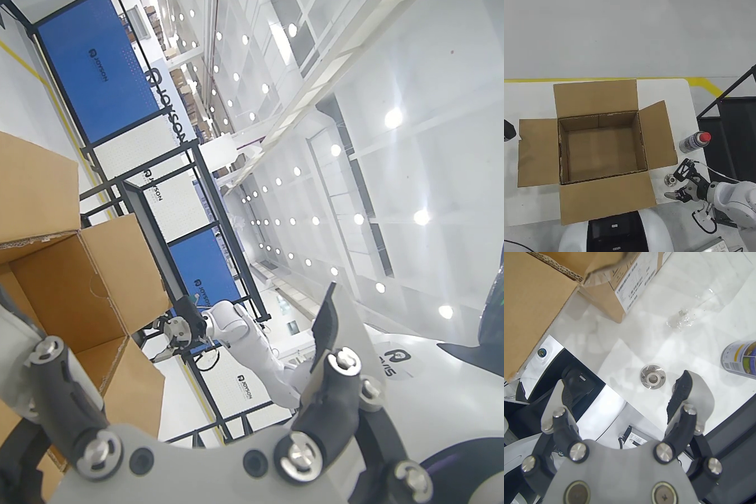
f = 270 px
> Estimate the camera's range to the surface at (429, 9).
356 centimeters
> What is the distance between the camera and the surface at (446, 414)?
35 centimeters
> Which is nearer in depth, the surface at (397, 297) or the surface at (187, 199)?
the surface at (187, 199)
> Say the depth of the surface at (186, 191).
318 centimeters
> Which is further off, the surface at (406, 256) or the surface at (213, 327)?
the surface at (406, 256)
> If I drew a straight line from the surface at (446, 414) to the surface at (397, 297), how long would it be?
575 centimeters
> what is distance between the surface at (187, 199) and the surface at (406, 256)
395 centimeters
